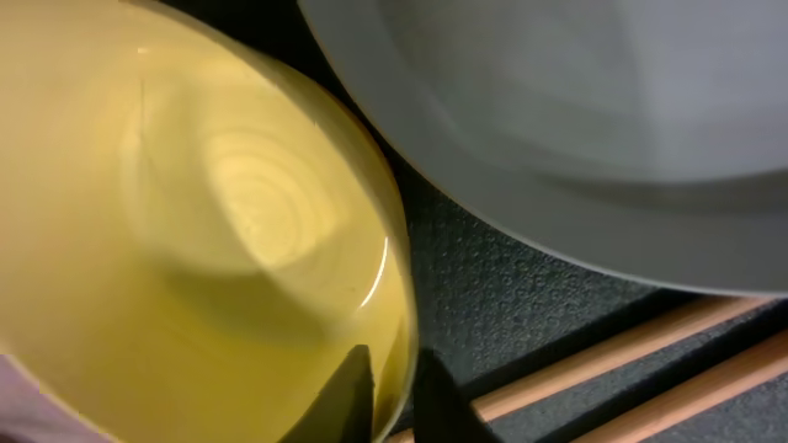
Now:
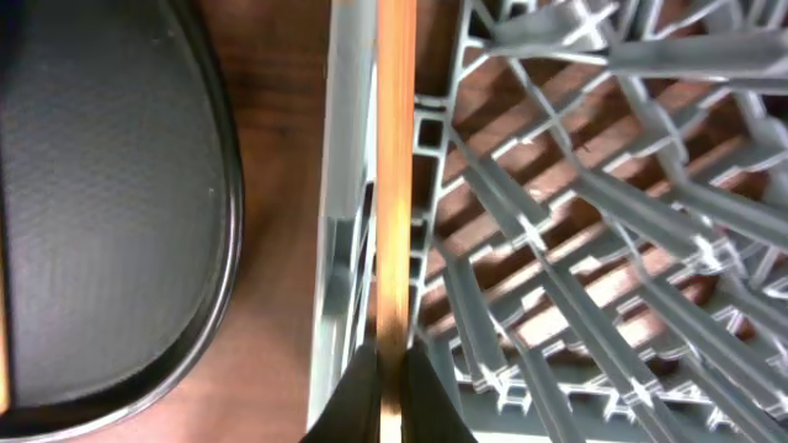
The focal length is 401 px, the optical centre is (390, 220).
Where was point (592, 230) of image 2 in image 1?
out of view
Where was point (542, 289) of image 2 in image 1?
out of view
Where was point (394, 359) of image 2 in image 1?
on the gripper
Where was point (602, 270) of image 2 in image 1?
out of view
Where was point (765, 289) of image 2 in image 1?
out of view
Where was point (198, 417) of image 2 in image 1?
out of view
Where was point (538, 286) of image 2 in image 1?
out of view
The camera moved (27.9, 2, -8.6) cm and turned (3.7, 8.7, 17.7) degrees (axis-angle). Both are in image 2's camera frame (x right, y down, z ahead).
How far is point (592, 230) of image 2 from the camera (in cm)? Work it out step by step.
In image 1: out of view, so can't triangulate
Estimated depth ≈ 21.0 cm
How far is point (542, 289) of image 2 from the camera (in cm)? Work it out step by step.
In image 1: out of view, so can't triangulate
Estimated depth ≈ 20.7 cm
